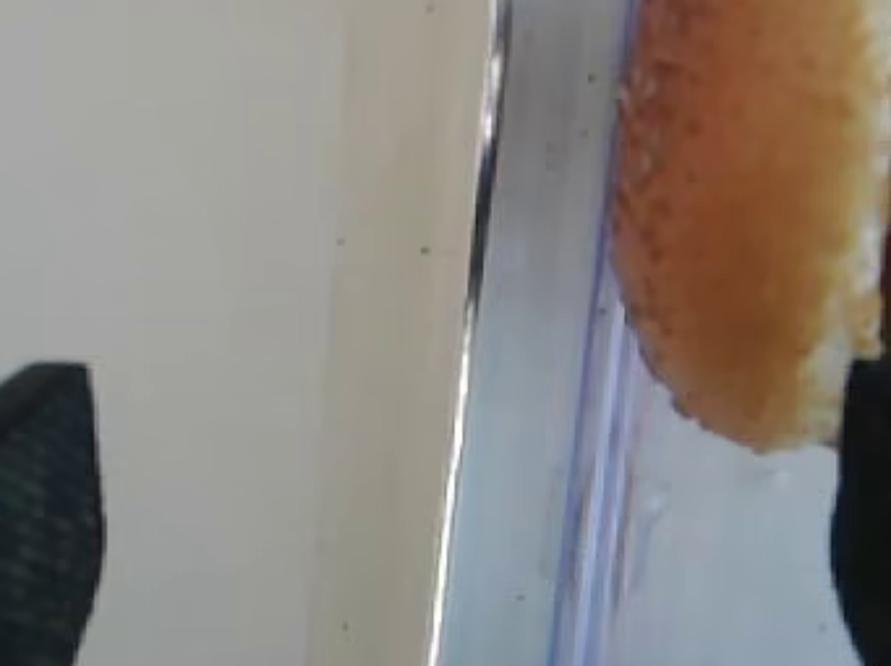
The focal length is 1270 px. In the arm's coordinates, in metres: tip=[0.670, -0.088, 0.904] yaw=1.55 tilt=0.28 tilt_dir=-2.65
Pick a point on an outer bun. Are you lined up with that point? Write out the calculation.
Outer bun: pixel (761, 82)
Spot straight below the gripper: (547, 245)
Offset right in the picture ≈ 0.028 m
Offset up in the picture ≈ 0.035 m
Picture right, in the arm's axes = (cos(yaw), sin(yaw)) = (cos(1.55), sin(1.55)) = (0.021, 1.000)
Picture up, in the arm's axes = (-sin(yaw), cos(yaw)) = (-1.000, 0.021)
Move = offset right · picture right + offset up · picture up = 0.028 · (0.021, 1.000) + 0.035 · (-1.000, 0.021) = (-0.034, 0.029) m
Goal = tip + move = (0.670, -0.088) + (-0.034, 0.029) = (0.636, -0.059) m
Distance to move = √((-0.034)² + 0.029²) = 0.045 m
Lined up (within 0.02 m)? 0.045 ≥ 0.02, so no
